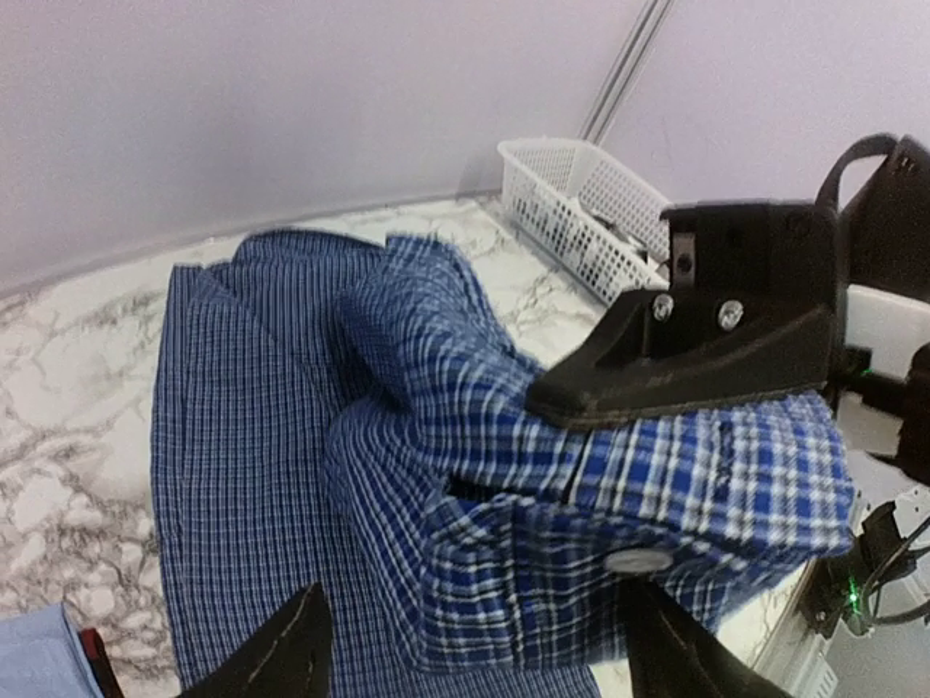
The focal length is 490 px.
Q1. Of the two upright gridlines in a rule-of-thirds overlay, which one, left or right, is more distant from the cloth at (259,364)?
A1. right

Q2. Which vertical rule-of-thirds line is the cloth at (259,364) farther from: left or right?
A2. right

